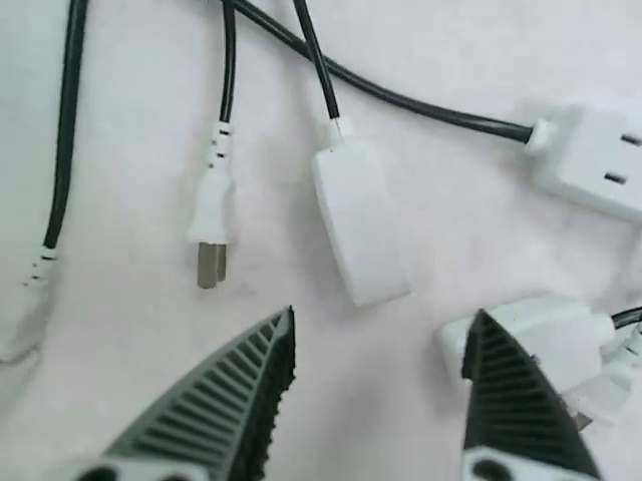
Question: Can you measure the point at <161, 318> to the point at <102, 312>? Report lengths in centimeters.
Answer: 2.2 centimetres.

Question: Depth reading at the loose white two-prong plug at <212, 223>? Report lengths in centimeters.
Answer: 15.5 centimetres.

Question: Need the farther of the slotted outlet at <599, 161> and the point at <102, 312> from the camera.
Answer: The point at <102, 312>.

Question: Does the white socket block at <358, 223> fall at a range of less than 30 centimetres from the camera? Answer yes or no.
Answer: Yes.

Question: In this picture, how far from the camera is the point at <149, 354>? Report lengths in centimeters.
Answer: 17.2 centimetres.

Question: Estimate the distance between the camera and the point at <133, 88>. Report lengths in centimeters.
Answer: 15.3 centimetres.

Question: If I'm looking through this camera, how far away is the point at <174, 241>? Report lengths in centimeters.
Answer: 16.3 centimetres.

